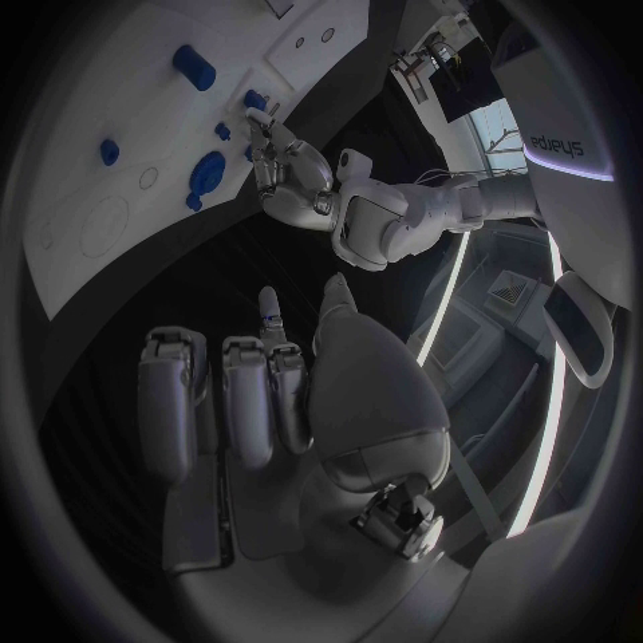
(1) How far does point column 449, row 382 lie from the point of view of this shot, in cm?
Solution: 207.9 cm
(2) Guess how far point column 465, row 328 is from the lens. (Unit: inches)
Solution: 85.3 in
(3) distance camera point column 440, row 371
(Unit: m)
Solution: 2.223 m
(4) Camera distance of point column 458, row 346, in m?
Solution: 2.154 m
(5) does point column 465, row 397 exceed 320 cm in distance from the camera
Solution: no
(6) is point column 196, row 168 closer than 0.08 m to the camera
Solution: no
